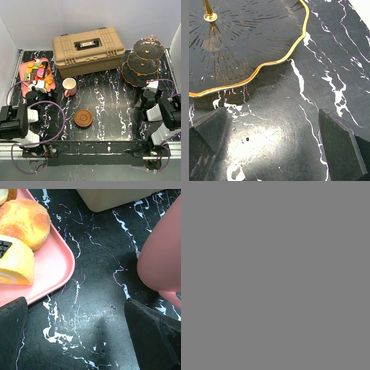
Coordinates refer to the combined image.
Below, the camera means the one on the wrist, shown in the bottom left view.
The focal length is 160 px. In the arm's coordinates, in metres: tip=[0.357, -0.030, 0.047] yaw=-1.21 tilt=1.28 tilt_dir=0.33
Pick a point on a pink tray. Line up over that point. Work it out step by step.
Pink tray: pixel (57, 270)
Spot straight below the gripper: (71, 309)
Gap right in the picture: about -0.019 m
Gap up in the picture: about 0.046 m
Picture right, in the arm's axes = (cos(yaw), sin(yaw)) = (cos(-1.21), sin(-1.21)) = (0.353, -0.936)
Picture up, in the arm's axes = (-sin(yaw), cos(yaw)) = (0.936, 0.353)
Move = gap right * picture right + gap up * picture up = -0.019 * (0.353, -0.936) + 0.046 * (0.936, 0.353) = (0.036, 0.034) m
New position = tip + move = (0.357, -0.030) + (0.036, 0.034) = (0.393, 0.004) m
Length of the move = sqrt(0.036^2 + 0.034^2) = 0.050 m
Already lined up (within 0.02 m)? 0.050 >= 0.02, so no
